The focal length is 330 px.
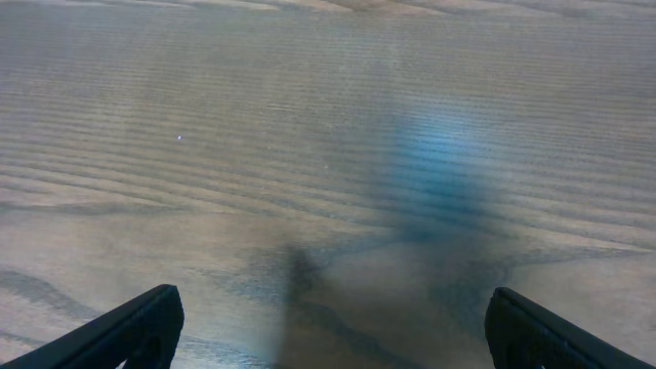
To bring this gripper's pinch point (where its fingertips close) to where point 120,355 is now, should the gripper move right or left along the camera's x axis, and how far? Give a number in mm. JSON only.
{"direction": "left", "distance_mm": 44}

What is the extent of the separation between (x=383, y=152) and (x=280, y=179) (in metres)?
0.07

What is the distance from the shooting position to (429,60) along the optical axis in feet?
0.78

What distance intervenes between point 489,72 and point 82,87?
300 millimetres

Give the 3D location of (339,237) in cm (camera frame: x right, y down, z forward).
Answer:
(0.5, 2.9, 18.5)

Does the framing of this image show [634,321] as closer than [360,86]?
Yes

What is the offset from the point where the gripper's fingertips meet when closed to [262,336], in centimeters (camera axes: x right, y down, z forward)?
(-3.3, 4.2, 6.9)

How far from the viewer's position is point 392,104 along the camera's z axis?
22.3cm

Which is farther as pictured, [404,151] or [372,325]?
[404,151]

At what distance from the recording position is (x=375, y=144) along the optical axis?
8.28 inches

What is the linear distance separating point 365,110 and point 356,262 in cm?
10.2

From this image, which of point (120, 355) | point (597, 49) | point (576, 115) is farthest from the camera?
point (597, 49)

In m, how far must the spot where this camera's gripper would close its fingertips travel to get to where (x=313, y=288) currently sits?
0.08

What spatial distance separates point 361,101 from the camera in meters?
0.23

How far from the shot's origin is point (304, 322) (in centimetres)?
16.7

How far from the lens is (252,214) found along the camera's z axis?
0.638ft

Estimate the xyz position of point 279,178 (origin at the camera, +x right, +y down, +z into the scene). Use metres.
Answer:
(-0.031, -0.004, 0.204)

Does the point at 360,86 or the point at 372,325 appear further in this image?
the point at 360,86

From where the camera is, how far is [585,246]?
0.568ft

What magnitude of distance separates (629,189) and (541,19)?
0.469ft

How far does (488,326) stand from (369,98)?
16.6cm

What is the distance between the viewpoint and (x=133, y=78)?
25.1 centimetres

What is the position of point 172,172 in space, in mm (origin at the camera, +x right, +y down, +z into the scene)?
(-101, -8, 211)

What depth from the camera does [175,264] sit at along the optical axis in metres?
0.18

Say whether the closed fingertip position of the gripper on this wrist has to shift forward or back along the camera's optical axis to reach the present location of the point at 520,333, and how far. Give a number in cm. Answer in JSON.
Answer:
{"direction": "back", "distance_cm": 1.7}

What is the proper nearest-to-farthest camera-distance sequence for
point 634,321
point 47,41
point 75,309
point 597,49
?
point 634,321 → point 75,309 → point 597,49 → point 47,41

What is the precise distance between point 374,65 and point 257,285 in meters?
0.17
